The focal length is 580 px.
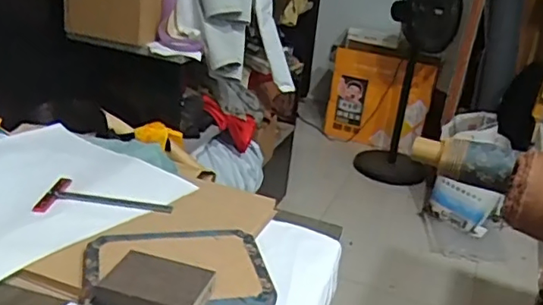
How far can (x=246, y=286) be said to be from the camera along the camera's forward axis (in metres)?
0.630

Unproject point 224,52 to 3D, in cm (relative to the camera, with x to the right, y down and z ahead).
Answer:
(-11.3, -24.1, 139.2)

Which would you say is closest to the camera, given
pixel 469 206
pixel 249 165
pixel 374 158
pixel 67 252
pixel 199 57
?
pixel 67 252

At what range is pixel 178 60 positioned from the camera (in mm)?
1266

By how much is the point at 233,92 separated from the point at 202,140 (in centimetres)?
16.6

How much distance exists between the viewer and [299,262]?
2.413 ft

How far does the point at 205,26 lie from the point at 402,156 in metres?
1.597

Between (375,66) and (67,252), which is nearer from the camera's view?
(67,252)

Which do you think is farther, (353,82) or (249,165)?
(353,82)

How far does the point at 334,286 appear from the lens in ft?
2.310

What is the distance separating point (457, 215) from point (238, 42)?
121.3cm

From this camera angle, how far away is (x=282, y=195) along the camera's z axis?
7.760 ft

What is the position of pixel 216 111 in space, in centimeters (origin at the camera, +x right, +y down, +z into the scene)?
(-14.7, -10.9, 154.4)

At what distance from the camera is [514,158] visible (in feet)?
2.944

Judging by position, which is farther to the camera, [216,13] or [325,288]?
[216,13]

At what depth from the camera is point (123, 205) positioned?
768mm

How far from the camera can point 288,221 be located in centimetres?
81.2

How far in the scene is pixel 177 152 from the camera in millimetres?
1313

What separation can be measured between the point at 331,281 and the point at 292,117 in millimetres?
1446

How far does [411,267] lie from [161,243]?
152.4cm

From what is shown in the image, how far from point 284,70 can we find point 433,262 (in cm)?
95.6

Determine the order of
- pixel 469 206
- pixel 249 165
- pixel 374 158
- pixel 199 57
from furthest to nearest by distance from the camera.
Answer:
pixel 374 158
pixel 469 206
pixel 249 165
pixel 199 57

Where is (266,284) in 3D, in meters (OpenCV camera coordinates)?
(-0.005, 0.145, 0.635)
